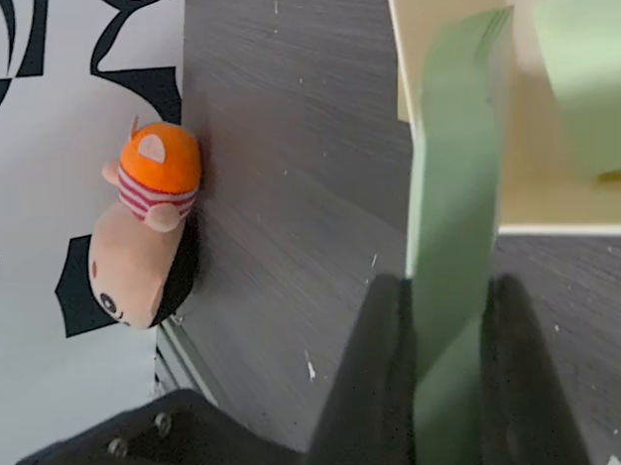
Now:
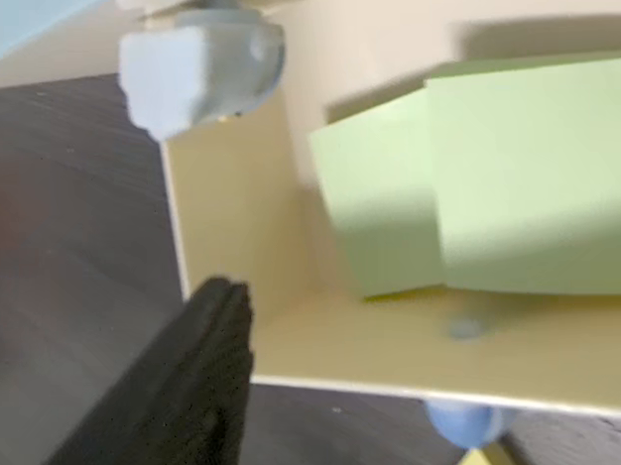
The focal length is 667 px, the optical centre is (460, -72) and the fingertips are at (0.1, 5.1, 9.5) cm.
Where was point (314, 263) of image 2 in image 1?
[539, 151]
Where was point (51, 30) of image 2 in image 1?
out of view
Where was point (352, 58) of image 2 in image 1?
out of view
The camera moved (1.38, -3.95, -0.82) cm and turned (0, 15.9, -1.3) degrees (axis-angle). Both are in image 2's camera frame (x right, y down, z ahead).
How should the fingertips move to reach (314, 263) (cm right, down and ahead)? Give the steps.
Match in image 1: (539, 151)
Lens distortion: small, but non-square pixels can throw off triangulation
Depth by eye ≈ 23.6 cm
Right of the camera ≈ -5.1 cm
Down from the camera ≈ 11.1 cm
Offset = (right, down, depth) − fingertips = (-5.1, 11.1, 23.6) − (0.1, 5.1, 9.5) = (-5.2, 6.0, 14.1) cm
Between the fingers? no
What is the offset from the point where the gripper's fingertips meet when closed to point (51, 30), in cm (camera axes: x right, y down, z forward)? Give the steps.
Match in image 1: out of view, so can't triangulate
Depth by eye ≈ 13.4 cm
Right of the camera ≈ -8.2 cm
Down from the camera ≈ 1.9 cm
Offset = (right, down, depth) − fingertips = (-8.2, 1.9, 13.4) − (0.1, 5.1, 9.5) = (-8.3, -3.2, 3.9) cm
Between the fingers? no
